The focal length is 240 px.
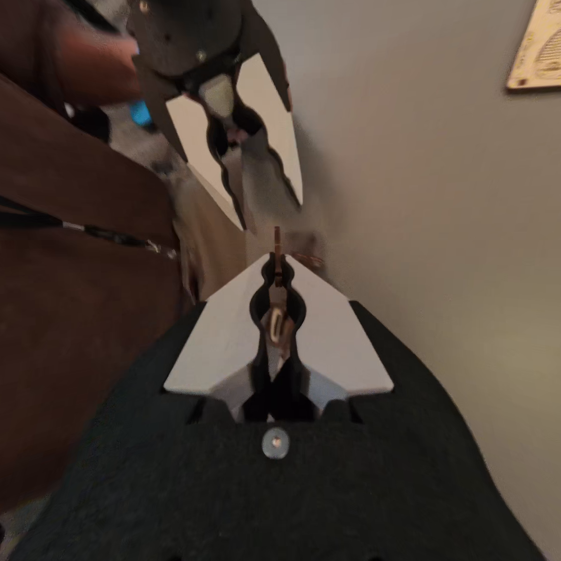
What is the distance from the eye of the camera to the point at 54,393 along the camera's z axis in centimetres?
20.3

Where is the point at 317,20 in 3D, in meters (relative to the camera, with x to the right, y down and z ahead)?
(0.039, -0.272, 0.246)

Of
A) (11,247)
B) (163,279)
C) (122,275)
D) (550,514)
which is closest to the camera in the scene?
(550,514)

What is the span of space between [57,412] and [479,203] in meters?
0.378

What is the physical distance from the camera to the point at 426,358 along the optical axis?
18.2 centimetres

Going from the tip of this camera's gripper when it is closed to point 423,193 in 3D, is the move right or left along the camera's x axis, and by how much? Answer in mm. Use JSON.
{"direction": "right", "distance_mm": 116}

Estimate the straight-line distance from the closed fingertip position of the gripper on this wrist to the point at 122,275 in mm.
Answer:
227

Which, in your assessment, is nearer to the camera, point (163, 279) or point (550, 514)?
point (550, 514)

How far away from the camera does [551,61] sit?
156 mm

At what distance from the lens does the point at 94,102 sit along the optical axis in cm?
28.9

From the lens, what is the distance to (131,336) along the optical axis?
0.275 meters

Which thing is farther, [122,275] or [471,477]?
[122,275]

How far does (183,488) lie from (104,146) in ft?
1.241

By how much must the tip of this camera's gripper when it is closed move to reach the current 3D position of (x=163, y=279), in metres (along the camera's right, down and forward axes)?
(-0.162, 0.014, 0.174)

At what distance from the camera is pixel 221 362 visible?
7.1 centimetres

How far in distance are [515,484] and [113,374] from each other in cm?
34.1

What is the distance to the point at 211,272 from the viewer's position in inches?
13.79

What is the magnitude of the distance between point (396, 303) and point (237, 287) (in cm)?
14.6

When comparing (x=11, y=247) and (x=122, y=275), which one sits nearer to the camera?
(x=11, y=247)

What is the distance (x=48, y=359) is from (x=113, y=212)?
17.0cm

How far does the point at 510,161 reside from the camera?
0.167 m

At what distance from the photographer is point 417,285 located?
0.188 m

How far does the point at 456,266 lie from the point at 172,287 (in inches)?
12.97

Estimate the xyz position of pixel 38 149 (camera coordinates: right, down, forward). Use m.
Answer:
(-0.236, -0.128, 0.230)

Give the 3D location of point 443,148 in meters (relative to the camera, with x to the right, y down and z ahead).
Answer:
(0.129, -0.104, 0.186)

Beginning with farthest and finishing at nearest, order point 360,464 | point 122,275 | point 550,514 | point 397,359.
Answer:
point 122,275
point 550,514
point 397,359
point 360,464

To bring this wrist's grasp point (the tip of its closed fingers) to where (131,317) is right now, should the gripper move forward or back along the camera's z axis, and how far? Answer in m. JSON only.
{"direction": "forward", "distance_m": 0.129}
